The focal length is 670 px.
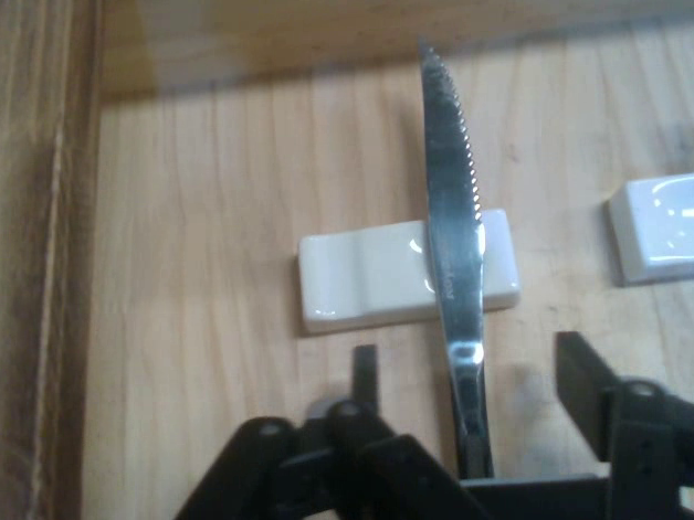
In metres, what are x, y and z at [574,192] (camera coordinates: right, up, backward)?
(0.082, 0.024, -0.244)

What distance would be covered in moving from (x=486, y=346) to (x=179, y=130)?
14.7 centimetres

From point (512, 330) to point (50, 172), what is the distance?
15.4cm

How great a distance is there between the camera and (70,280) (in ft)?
0.47

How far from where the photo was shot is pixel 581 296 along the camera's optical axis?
232 mm

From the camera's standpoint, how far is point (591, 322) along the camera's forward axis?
0.749ft

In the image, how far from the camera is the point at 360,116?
0.26 m

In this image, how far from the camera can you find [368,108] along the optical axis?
26.3 cm

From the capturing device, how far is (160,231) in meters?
0.26

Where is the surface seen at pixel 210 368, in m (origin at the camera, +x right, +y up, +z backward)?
(-0.049, -0.039, -0.238)

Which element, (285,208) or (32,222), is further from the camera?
(285,208)

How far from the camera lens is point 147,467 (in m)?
0.23

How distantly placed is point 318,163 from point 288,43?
0.154ft

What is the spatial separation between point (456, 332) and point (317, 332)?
0.05 meters

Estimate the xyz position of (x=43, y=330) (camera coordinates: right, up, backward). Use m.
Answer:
(-0.060, -0.014, -0.134)

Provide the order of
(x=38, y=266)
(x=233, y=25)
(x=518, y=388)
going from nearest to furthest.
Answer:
(x=38, y=266) → (x=518, y=388) → (x=233, y=25)

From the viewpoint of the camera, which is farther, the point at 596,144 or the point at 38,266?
the point at 596,144

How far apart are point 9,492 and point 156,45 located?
0.583 ft

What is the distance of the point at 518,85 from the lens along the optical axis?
0.26 meters

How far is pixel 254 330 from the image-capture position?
24.1 cm

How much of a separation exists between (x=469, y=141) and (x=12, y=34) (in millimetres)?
146

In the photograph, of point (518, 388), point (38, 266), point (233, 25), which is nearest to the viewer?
point (38, 266)

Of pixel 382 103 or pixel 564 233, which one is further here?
pixel 382 103
